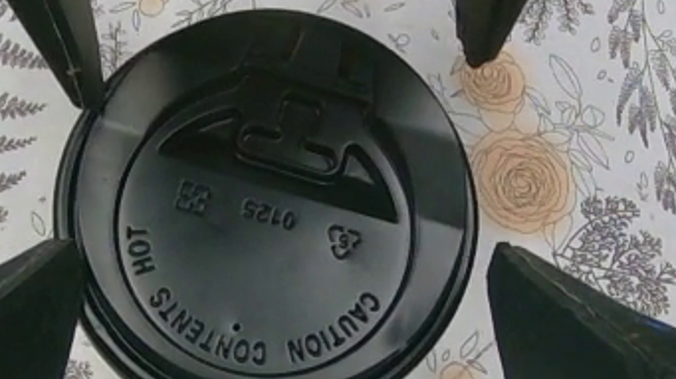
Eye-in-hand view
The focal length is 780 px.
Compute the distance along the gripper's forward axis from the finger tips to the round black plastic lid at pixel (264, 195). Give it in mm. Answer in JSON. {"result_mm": 13}
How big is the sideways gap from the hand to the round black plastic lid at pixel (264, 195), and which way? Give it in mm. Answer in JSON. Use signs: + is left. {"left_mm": 4}
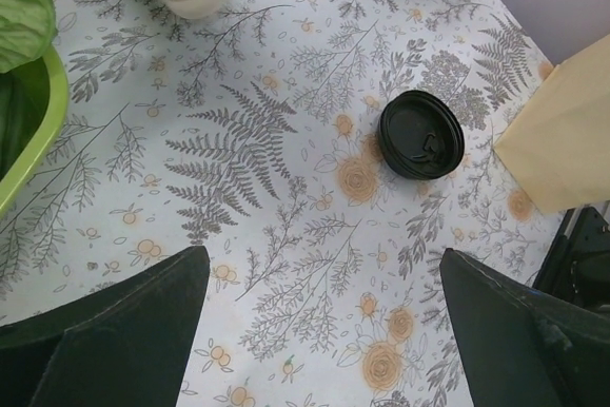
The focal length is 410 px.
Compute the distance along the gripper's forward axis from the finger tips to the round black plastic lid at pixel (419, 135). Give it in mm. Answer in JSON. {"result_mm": 243}
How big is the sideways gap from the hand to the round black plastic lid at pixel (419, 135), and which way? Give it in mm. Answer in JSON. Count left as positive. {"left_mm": -92}
